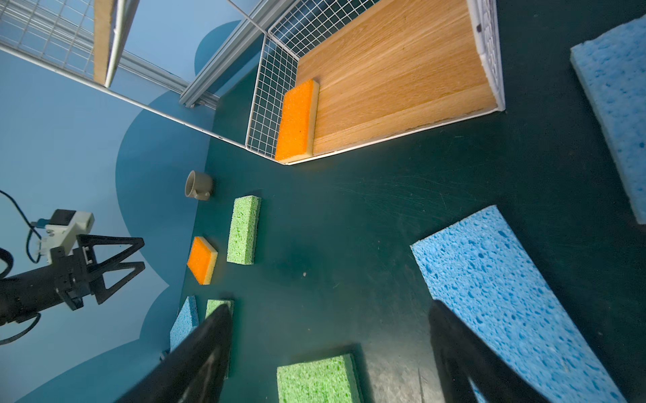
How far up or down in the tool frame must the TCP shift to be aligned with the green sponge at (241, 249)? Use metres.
It's 0.195 metres down in the gripper's frame.

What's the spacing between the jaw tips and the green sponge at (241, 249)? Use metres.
Distance is 0.356 metres.

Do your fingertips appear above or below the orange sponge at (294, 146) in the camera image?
In the camera image, the fingertips are below the orange sponge at (294, 146).

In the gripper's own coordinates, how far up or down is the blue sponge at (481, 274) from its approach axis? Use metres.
The up/down offset of the blue sponge at (481, 274) from the tool axis, in the tool frame, is 0.046 metres down.

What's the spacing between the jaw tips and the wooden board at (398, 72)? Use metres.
Distance is 0.258 metres.

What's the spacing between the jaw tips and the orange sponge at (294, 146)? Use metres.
Distance is 0.272 metres.

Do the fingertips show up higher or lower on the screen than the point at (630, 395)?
In the picture, the fingertips appear higher than the point at (630, 395).

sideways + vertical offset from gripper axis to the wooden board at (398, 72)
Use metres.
It's 0.088 metres right and 0.079 metres up in the gripper's frame.

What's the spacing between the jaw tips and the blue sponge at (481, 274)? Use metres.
Distance is 0.142 metres.

